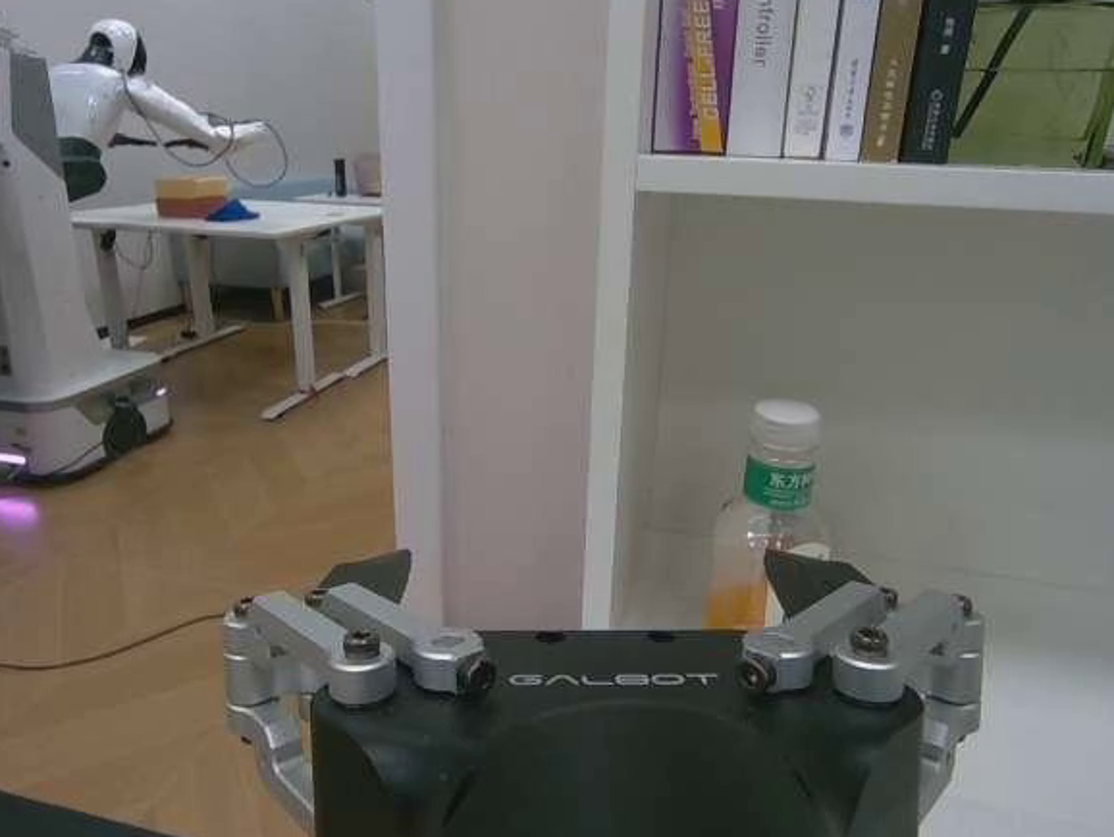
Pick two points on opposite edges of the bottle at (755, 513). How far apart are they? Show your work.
Actual span: about 5.7 cm
Opposite edges: (721, 511), (817, 518)
Apparent span = sqrt((817 - 721)^2 + (518 - 511)^2) = 96 px
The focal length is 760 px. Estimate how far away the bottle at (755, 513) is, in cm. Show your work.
Depth = focal length * actual span / apparent span = 760 * 5.7 / 96 = 45.1 cm
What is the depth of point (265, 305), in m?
4.366
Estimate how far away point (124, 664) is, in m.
1.609
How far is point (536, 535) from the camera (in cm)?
77.4
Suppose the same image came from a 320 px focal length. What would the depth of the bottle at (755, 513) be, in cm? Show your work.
Depth = focal length * actual span / apparent span = 320 * 5.7 / 96 = 19.0 cm
